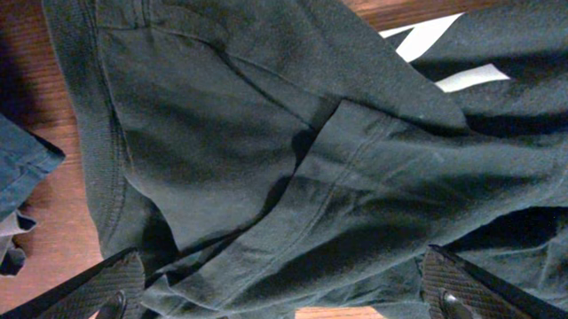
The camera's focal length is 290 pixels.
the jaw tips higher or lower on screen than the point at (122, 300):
higher
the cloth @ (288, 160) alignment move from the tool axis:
0.1 inches right, then 0.3 inches up
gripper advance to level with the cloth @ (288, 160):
2.3 inches
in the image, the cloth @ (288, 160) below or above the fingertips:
above
